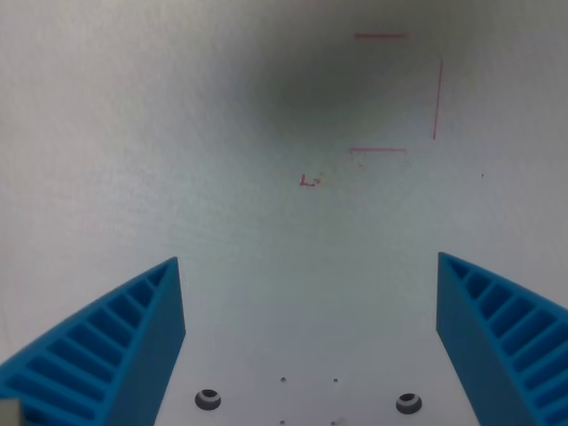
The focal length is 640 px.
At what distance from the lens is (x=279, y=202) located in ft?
1.32

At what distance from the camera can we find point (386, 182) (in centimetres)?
39.7

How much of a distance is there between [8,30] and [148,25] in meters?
0.08

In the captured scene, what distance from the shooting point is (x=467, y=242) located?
411 mm

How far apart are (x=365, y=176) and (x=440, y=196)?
49 millimetres

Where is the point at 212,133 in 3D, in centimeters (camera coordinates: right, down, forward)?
(-4.3, -4.7, 38.7)

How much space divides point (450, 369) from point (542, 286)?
85 mm

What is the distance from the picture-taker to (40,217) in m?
0.41

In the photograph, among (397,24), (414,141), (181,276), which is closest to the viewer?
(397,24)

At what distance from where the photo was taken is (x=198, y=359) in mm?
448

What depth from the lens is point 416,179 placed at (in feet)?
1.30

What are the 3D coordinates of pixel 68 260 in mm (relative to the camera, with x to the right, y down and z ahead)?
(-138, 31, 422)

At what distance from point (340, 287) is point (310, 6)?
17.7 centimetres

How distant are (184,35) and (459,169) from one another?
18.0cm

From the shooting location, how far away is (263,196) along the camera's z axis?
402 millimetres

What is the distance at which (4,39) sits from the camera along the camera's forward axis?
0.37m

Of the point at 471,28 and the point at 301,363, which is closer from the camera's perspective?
the point at 471,28

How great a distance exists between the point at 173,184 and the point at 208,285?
0.07 m

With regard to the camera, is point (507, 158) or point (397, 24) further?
point (507, 158)

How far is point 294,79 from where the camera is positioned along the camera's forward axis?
374 millimetres

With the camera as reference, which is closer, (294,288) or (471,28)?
(471,28)

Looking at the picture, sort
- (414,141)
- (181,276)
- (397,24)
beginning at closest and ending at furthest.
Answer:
(397,24) → (414,141) → (181,276)

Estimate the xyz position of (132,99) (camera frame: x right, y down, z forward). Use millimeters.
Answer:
(-88, -66, 381)
